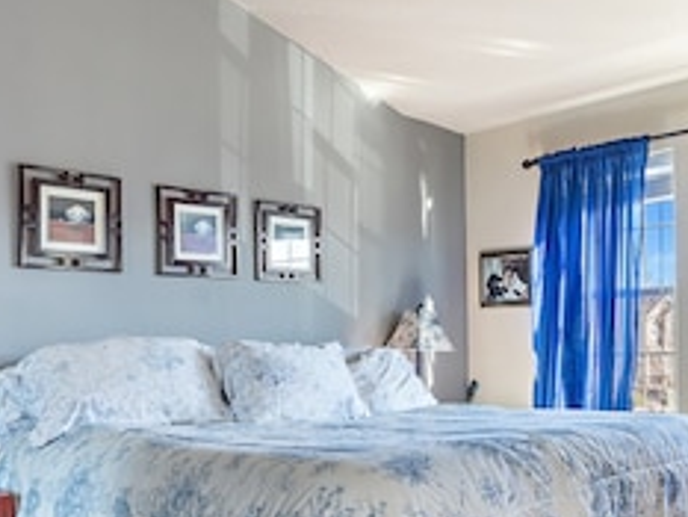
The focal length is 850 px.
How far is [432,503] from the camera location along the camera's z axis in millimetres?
1934

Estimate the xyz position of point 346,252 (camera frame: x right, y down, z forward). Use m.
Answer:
(0.04, -0.02, 4.78)

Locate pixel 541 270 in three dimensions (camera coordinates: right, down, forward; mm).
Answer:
(1198, 75, 4980)

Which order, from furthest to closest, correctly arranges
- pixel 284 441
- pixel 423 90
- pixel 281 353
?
pixel 423 90
pixel 281 353
pixel 284 441

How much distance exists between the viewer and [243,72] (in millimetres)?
4376

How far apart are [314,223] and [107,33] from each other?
1.31m

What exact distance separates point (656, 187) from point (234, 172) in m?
2.29

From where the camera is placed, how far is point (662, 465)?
2.63 m

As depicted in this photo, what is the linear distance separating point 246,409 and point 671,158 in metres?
2.72

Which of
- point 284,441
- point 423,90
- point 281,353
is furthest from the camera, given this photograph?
point 423,90

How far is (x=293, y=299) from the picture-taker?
4.47 meters

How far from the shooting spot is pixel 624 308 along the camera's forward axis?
4537mm

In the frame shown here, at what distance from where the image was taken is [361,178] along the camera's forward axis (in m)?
4.94

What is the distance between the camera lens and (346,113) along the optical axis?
490 centimetres

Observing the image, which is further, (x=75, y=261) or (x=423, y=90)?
(x=423, y=90)

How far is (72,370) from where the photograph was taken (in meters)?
3.26

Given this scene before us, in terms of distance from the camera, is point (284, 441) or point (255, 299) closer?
point (284, 441)

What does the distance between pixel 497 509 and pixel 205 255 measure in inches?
92.6

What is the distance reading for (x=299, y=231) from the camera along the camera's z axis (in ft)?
14.8

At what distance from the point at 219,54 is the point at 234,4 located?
0.28 meters

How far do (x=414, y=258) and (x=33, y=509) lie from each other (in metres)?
2.83

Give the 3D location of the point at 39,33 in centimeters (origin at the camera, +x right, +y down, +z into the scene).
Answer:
(-118, -88, 375)

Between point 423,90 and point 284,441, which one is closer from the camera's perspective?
point 284,441
